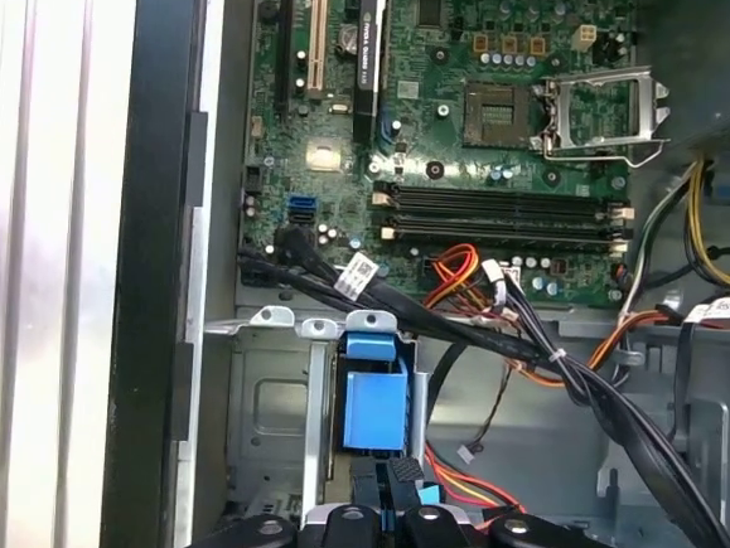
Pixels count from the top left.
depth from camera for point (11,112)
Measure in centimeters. 33.0 centimeters
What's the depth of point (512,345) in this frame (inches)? 10.5 inches
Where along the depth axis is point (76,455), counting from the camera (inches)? 12.6 inches
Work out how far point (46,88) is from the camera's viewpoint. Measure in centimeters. 33.3 centimeters
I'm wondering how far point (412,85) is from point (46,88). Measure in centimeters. 24.7 centimeters
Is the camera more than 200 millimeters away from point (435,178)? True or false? true
